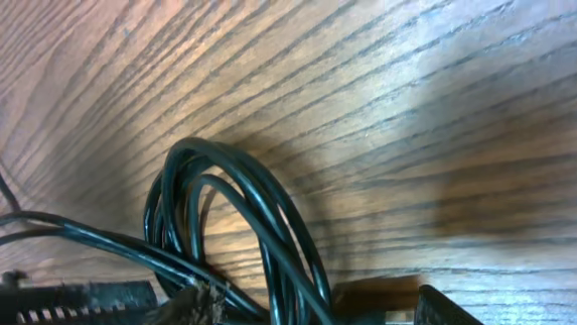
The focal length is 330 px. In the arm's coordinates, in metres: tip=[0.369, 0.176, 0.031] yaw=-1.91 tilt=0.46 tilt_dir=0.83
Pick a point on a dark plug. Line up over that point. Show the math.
Dark plug: pixel (388, 320)
Spot straight below the gripper: (361, 244)
Offset right in the image: about 0.013 m
Offset up in the image: about -0.030 m
Image right, in the arm's axes = (cos(yaw), sin(yaw)) = (cos(-1.91), sin(-1.91)) = (-0.333, -0.943)
Image up, in the arm's axes = (-sin(yaw), cos(yaw)) = (0.943, -0.333)
Move = offset right * image right + offset up * image up = 0.013 * (-0.333, -0.943) + (-0.030) * (0.943, -0.333) = (-0.033, -0.002) m
Goal = tip + move = (0.369, 0.176) + (-0.033, -0.002) = (0.336, 0.174) m
Length of the move = sqrt((-0.033)^2 + (-0.002)^2) = 0.033 m
Already lined up (within 0.02 m)? 0.033 >= 0.02, so no
